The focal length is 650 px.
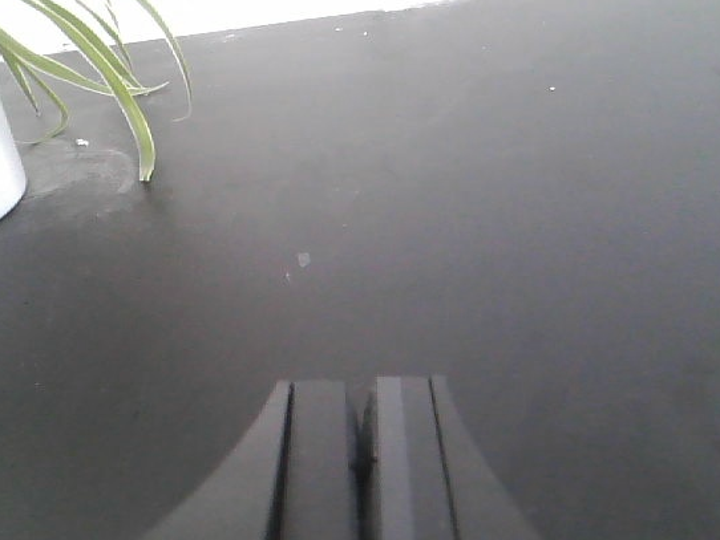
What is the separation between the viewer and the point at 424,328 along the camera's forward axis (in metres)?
0.325

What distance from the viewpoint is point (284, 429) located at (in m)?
0.103

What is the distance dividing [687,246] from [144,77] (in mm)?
554

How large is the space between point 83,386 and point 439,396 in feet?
0.873

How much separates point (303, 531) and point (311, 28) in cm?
72.8

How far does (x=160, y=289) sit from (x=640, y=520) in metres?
0.272

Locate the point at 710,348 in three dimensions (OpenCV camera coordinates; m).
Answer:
(0.154, 0.034, 0.290)

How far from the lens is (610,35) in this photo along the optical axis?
598 mm

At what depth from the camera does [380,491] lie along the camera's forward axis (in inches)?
3.51

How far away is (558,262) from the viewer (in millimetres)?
351

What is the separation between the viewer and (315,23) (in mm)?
757

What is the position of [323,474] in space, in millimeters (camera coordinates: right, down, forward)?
(-5, 29, 95)

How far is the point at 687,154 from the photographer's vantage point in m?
0.418

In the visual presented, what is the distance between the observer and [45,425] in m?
0.310

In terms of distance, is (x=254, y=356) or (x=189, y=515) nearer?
(x=189, y=515)

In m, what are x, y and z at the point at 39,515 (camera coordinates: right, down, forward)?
(-0.130, 0.100, 0.271)

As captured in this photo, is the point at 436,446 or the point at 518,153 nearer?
the point at 436,446

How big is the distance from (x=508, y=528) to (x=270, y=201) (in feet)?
1.254

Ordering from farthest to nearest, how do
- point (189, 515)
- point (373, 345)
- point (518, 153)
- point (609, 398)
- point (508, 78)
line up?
point (508, 78), point (518, 153), point (373, 345), point (609, 398), point (189, 515)

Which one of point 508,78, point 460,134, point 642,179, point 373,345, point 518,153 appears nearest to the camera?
point 373,345

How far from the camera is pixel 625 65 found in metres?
0.539

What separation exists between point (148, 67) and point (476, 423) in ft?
1.931
